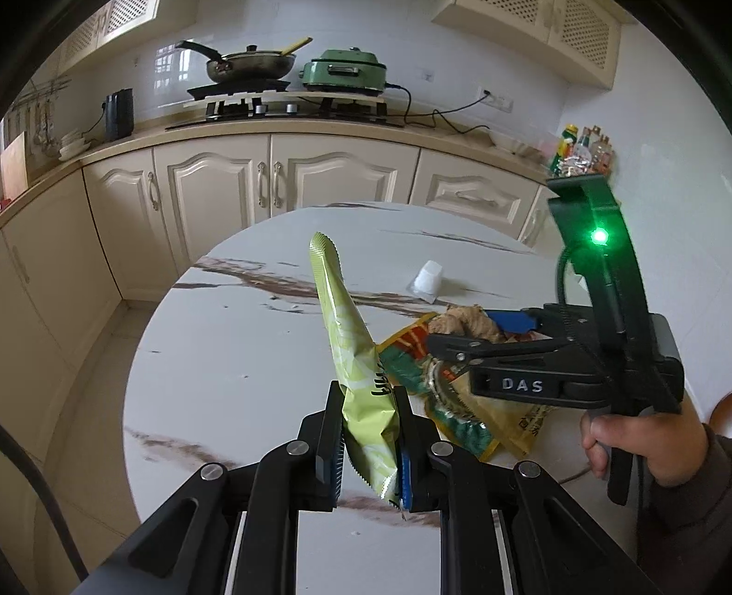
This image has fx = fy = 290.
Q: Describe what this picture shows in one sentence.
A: In a kitchen with cream cabinets, black grippers reach over a white, brown-veined table with colourful packaging on it, and a person's hand holds one of the grippers.
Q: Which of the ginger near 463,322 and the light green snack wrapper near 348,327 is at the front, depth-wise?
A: the light green snack wrapper
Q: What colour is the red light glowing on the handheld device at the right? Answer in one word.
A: Green
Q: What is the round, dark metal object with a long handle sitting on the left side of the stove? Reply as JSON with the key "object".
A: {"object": "frying pan"}
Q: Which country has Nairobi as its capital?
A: Nairobi is the capital of Kenya.
